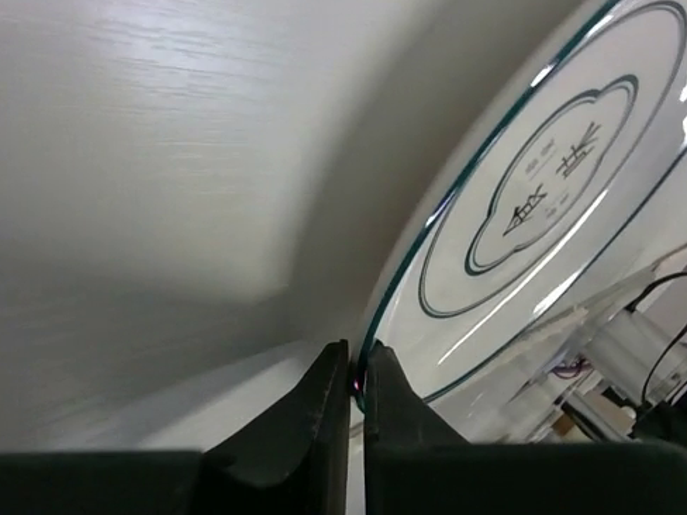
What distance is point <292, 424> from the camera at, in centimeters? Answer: approximately 8.8 cm
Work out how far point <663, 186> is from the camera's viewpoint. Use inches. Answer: approximately 12.6 in
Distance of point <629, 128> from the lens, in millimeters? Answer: approximately 198 mm
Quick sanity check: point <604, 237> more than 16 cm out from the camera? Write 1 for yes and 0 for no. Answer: 1
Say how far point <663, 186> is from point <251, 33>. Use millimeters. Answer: approximately 319 mm
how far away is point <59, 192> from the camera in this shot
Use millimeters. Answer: approximately 75 mm
